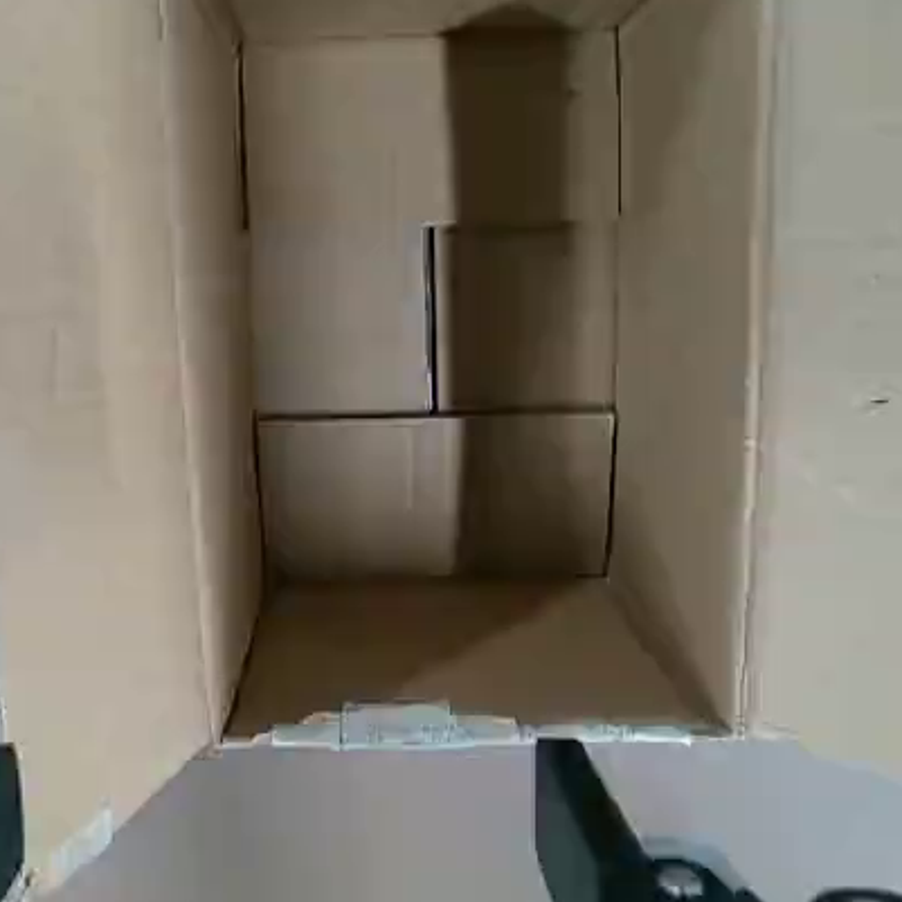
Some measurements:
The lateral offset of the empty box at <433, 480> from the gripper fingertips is 3 inches to the right.
